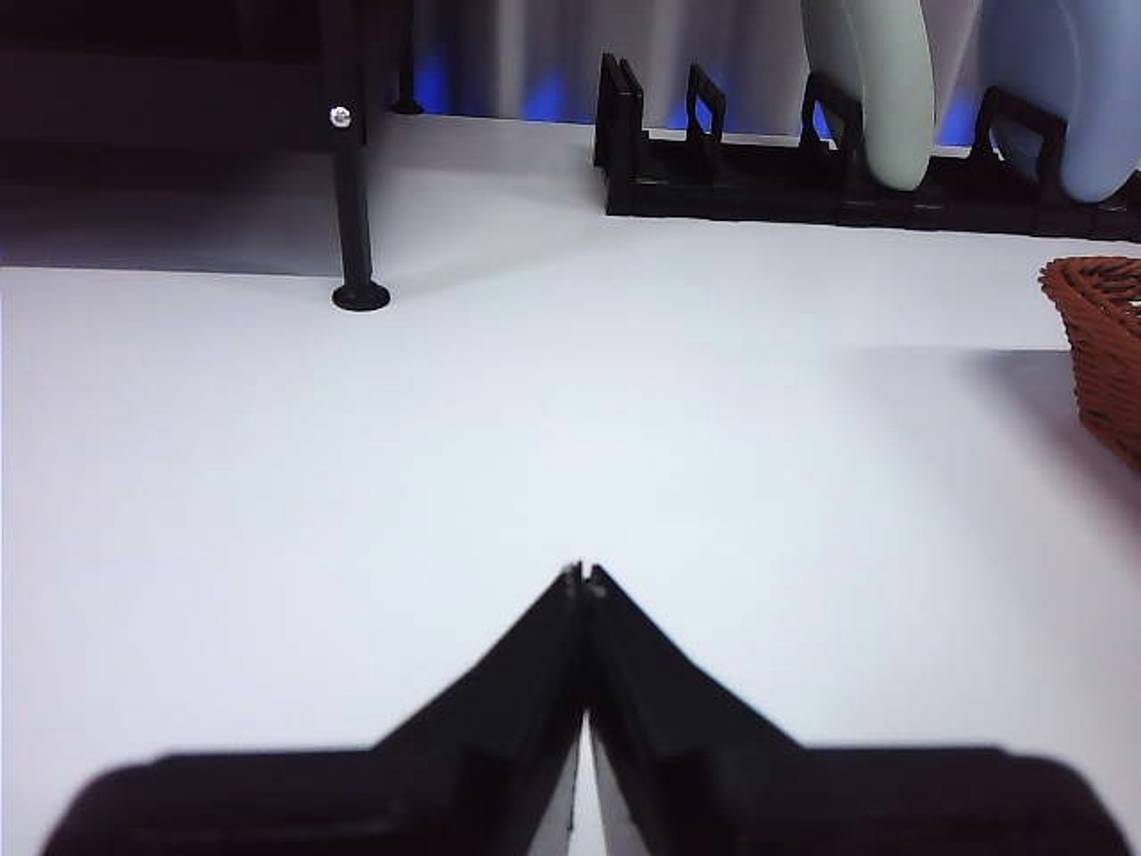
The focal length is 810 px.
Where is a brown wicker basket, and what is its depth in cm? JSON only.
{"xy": [1095, 293], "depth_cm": 33.5}
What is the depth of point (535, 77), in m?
0.709
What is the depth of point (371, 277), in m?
0.414
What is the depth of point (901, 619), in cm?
26.9
